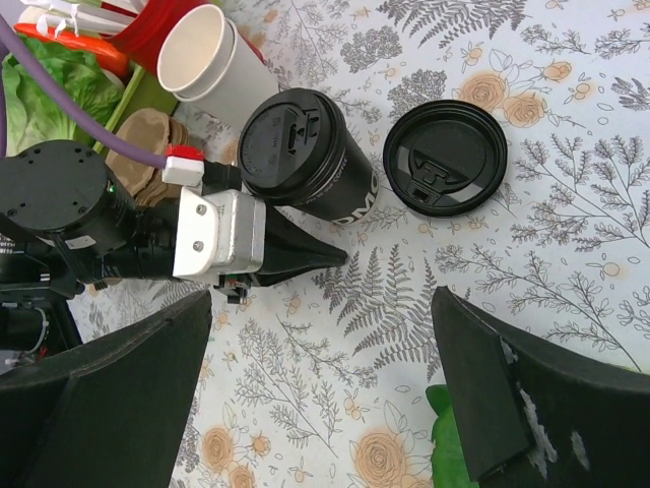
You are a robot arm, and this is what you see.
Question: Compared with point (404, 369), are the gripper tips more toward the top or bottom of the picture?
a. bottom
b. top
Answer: b. top

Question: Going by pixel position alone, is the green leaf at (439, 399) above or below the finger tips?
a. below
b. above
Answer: a. below

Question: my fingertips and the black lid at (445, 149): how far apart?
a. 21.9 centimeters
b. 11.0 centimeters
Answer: a. 21.9 centimeters

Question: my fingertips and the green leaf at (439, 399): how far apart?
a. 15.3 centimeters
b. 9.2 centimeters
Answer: a. 15.3 centimeters

